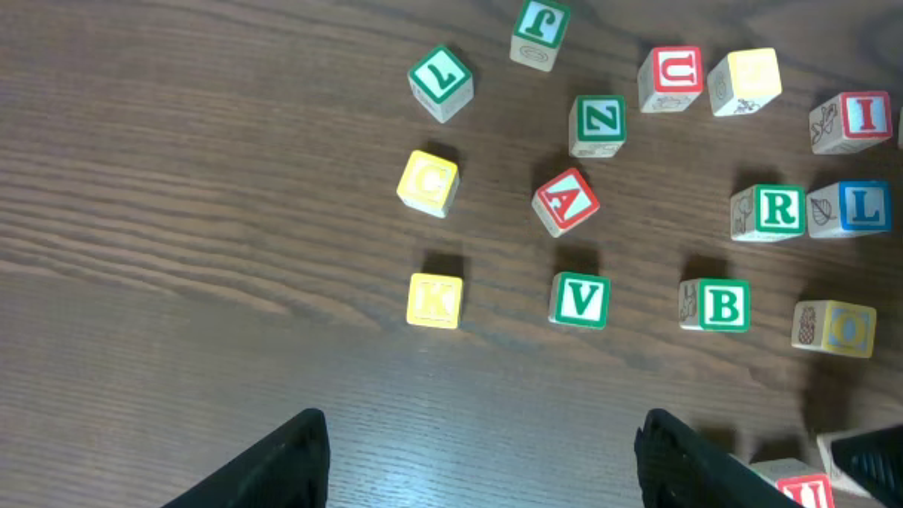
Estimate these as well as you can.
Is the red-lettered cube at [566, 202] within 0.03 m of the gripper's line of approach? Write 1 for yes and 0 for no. 0
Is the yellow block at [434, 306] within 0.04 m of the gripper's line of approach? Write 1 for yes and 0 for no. 0
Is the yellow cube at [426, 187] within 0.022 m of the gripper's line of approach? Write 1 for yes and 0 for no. 0
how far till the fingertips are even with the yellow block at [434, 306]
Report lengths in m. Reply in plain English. Around 0.174 m to go.
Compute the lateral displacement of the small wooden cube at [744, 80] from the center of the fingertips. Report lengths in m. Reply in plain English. Estimate: 0.164 m right.
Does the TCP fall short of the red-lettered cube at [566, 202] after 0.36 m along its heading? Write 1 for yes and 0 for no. 0
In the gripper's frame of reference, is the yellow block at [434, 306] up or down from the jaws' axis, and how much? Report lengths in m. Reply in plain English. Go 0.074 m down.
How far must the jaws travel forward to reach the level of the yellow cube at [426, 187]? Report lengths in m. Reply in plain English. Something like 0.212 m.
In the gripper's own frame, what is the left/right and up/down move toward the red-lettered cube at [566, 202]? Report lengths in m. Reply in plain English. It's 0.053 m right and 0.020 m down.
